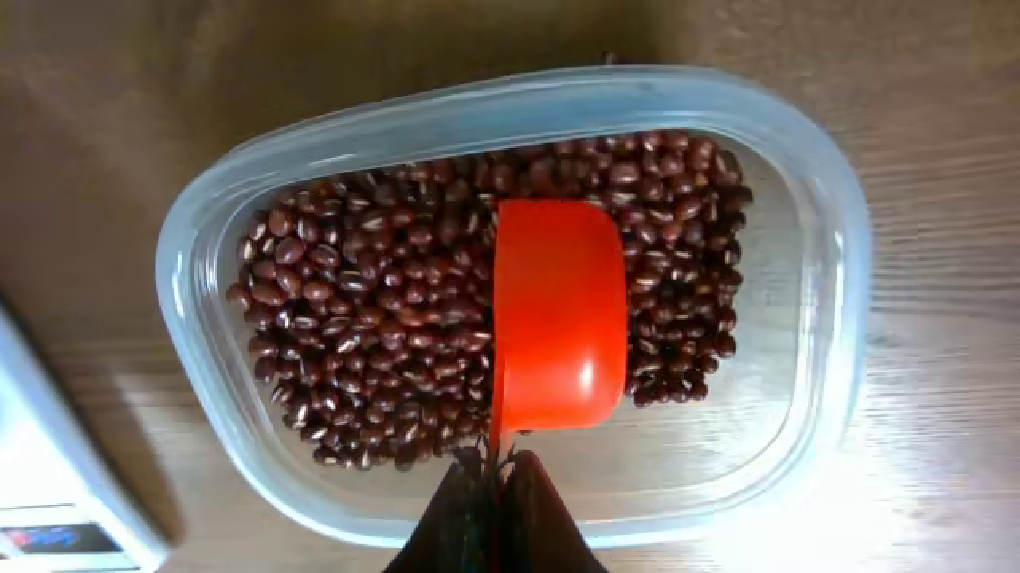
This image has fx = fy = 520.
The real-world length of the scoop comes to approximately 2.2 inches.
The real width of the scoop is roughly 1.2 inches.
